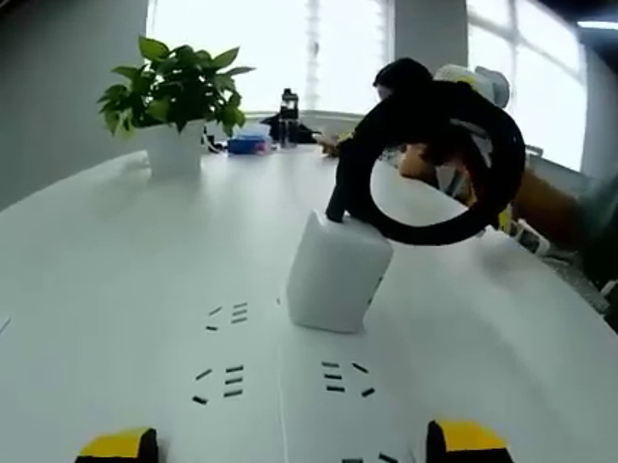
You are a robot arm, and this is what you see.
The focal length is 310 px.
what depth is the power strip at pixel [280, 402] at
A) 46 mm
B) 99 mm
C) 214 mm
B) 99 mm
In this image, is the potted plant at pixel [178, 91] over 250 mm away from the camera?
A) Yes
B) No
A) Yes
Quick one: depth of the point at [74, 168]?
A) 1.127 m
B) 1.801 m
B) 1.801 m
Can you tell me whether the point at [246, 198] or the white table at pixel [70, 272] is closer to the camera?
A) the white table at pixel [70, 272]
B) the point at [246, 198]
A) the white table at pixel [70, 272]
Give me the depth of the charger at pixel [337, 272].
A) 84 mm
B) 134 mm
B) 134 mm
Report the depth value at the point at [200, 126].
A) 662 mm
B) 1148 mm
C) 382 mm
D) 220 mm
A) 662 mm
